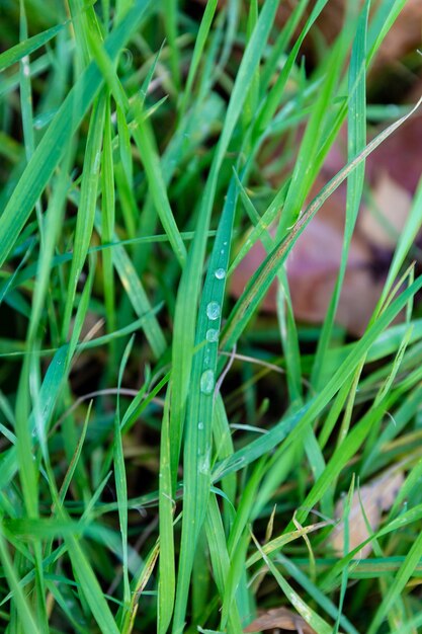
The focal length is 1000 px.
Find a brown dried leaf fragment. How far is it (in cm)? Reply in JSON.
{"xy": [372, 511], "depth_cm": 27.3}
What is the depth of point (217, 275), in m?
0.233
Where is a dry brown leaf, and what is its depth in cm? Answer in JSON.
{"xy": [322, 276], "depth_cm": 32.2}
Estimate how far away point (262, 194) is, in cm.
30.0
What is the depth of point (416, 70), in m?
0.347
